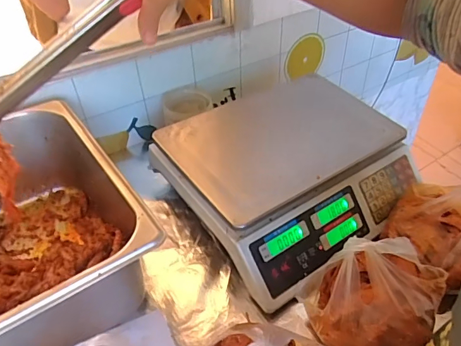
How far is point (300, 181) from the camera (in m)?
0.593
